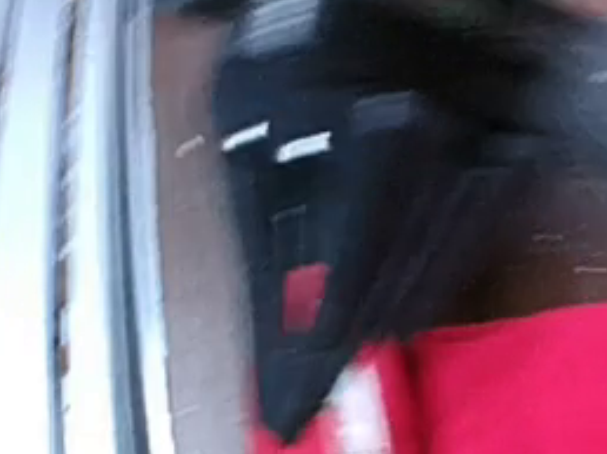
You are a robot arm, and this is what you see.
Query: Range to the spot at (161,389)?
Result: 20.1 cm
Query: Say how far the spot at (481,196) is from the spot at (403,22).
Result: 4.0 cm
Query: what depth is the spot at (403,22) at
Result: 12.9 cm
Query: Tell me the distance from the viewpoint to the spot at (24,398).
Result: 20.6 cm
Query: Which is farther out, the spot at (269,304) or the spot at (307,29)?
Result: the spot at (269,304)
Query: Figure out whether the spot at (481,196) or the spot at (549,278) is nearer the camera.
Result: the spot at (481,196)
